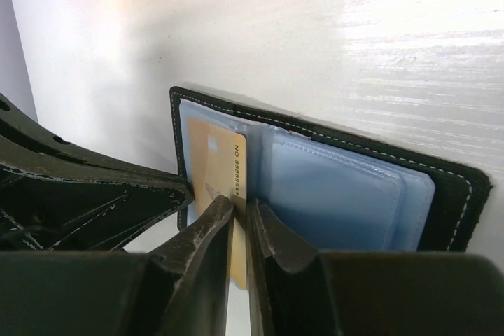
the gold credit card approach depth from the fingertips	1.2 inches
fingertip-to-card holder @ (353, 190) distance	2.2 inches
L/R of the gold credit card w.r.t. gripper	left
